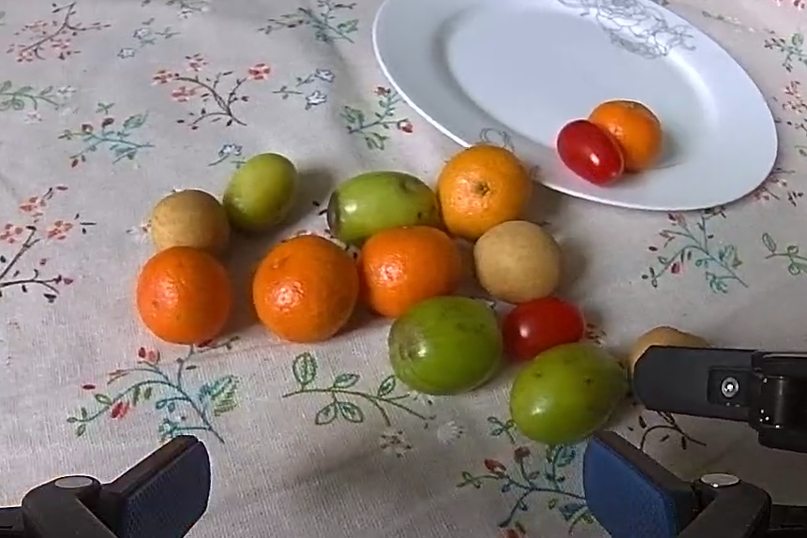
If you stood in front of the camera looking at it, would the red cherry tomato located at (587, 146) be on your left?
Answer:
Yes.
Want the red cherry tomato located at (587, 146) closer to the image centre? Push it from which side, right or left?
Answer:
Right.
